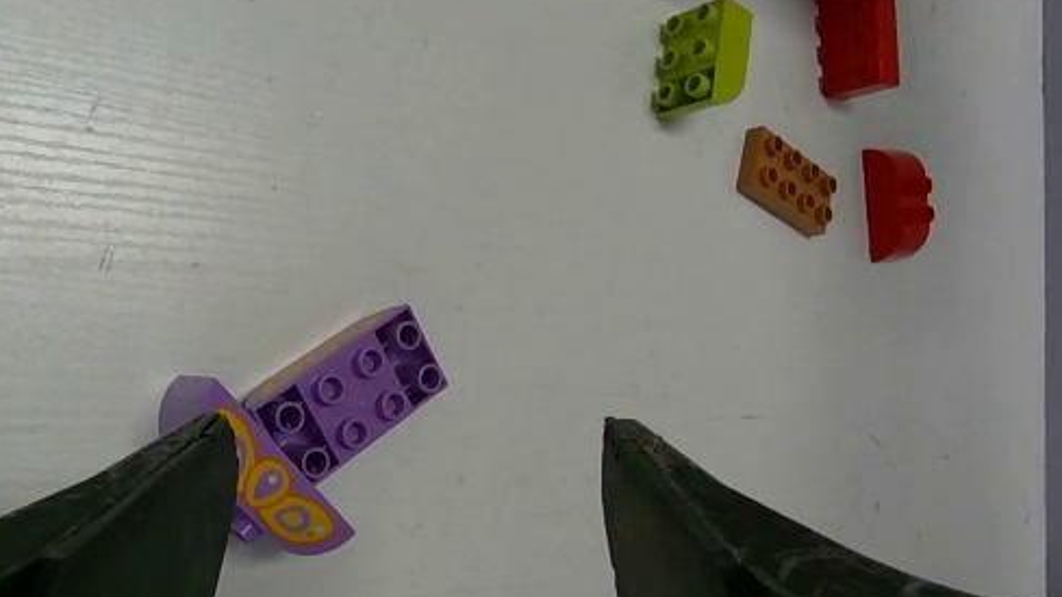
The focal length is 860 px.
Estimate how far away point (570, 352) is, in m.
0.344
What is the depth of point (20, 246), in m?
0.230
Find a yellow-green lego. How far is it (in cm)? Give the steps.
Pixel: (702, 66)
Opposite edges: (697, 109), (710, 4)
Apparent span = sqrt((710 - 697)^2 + (109 - 4)^2) = 106 px
Physical span ≈ 4.7 cm
Depth = focal length * physical span / apparent span = 860 * 4.7 / 106 = 38.1 cm
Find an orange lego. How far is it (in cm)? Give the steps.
Pixel: (778, 179)
Opposite edges: (767, 209), (803, 157)
Apparent span = sqrt((803 - 767)^2 + (209 - 157)^2) = 63 px
Physical span ≈ 3.2 cm
Depth = focal length * physical span / apparent span = 860 * 3.2 / 63 = 43.7 cm
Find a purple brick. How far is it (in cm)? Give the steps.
Pixel: (355, 387)
Opposite edges: (320, 346), (383, 435)
Apparent span = sqrt((383 - 320)^2 + (435 - 346)^2) = 109 px
Physical span ≈ 3.5 cm
Depth = focal length * physical span / apparent span = 860 * 3.5 / 109 = 27.6 cm
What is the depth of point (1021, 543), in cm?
58.0
